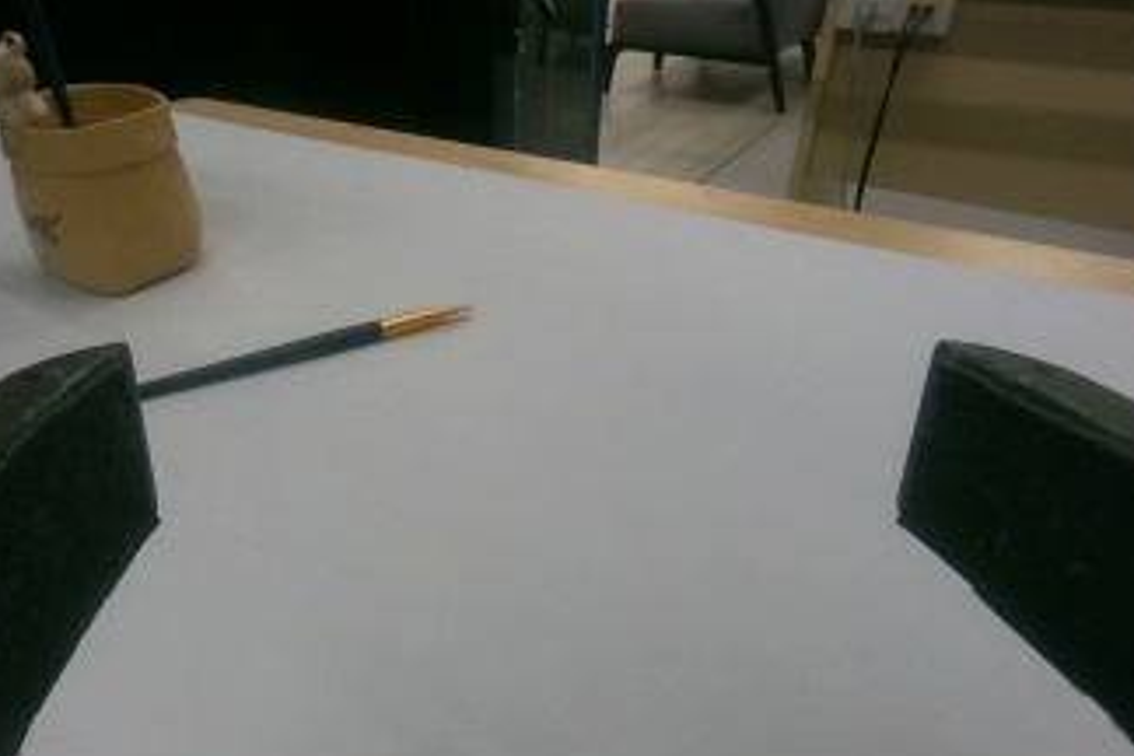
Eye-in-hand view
will need to grip the tan cup located at (103, 190), how wide is it 0.073 m
